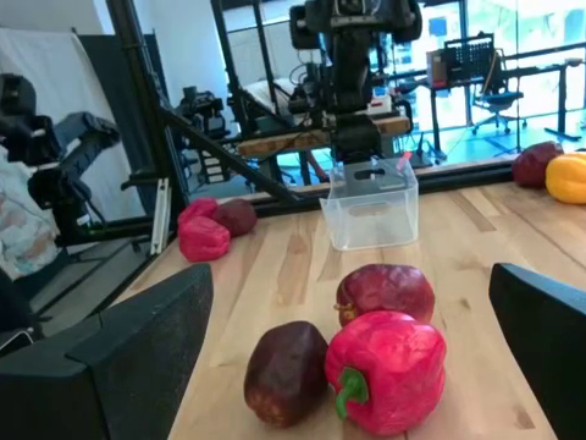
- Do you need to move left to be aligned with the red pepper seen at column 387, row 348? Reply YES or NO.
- NO.
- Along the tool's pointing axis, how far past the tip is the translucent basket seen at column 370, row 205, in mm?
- 404 millimetres more.
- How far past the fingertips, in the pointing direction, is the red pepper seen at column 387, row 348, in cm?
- 10.9 centimetres along the approach axis.
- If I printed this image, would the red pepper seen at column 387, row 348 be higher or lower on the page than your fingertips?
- In the image, the red pepper seen at column 387, row 348 appears lower than the fingertips.
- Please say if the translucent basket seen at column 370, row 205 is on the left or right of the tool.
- Should be right.
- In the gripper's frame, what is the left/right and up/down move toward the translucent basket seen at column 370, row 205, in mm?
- Move the gripper 47 millimetres to the right and 110 millimetres down.
